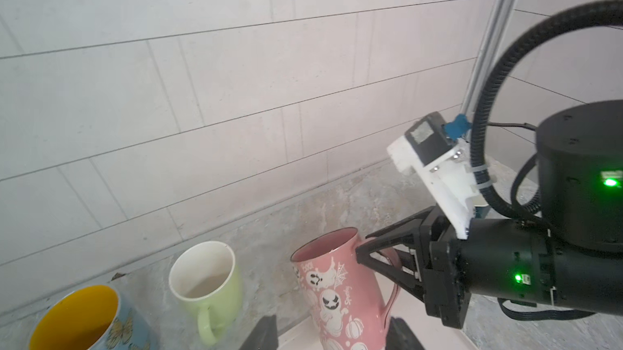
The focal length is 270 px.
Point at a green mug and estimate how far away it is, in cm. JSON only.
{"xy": [205, 278], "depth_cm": 40.5}
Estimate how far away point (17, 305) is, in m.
0.441
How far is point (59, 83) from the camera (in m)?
0.336
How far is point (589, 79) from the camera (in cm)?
56.6
